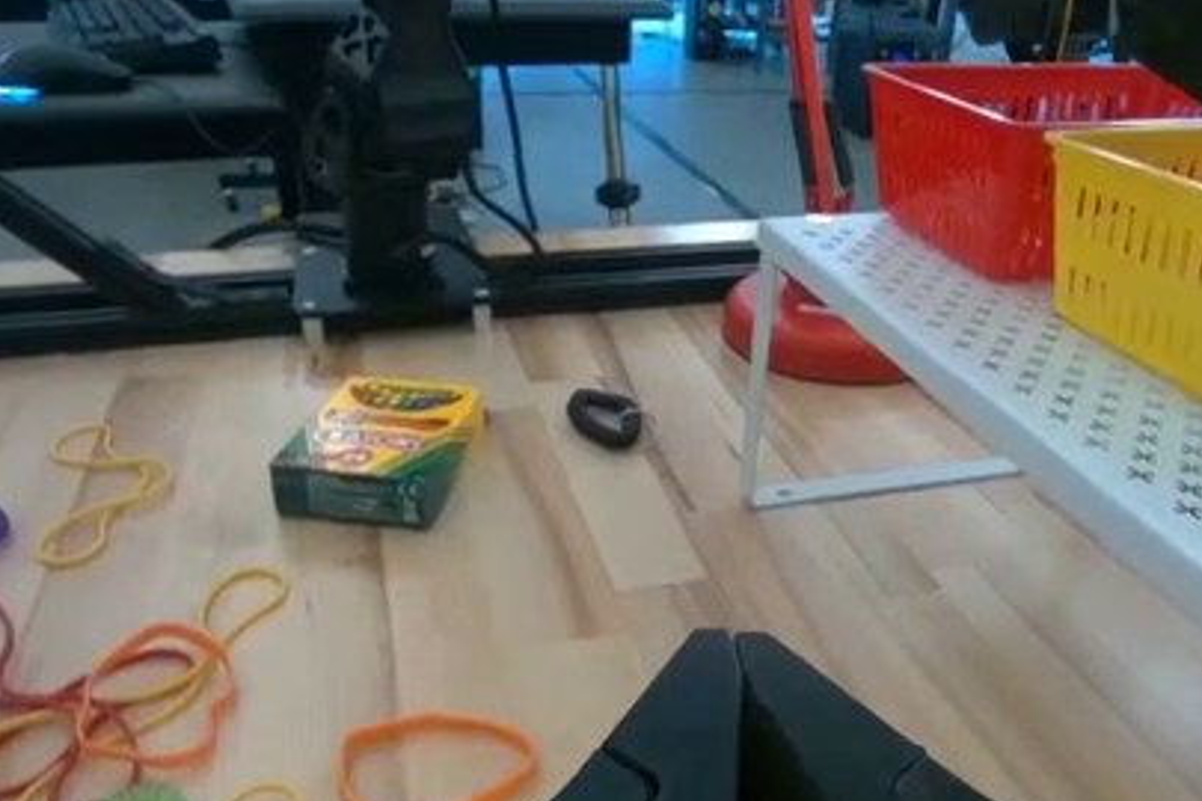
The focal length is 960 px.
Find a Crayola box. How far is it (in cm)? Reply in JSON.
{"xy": [369, 464], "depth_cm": 43.8}
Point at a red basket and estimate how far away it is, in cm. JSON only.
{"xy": [963, 114], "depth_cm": 32.5}
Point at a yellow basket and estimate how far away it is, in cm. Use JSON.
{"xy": [1200, 280], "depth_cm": 25.5}
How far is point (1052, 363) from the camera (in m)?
0.29
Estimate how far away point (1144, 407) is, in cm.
26.4
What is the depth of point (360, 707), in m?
0.35
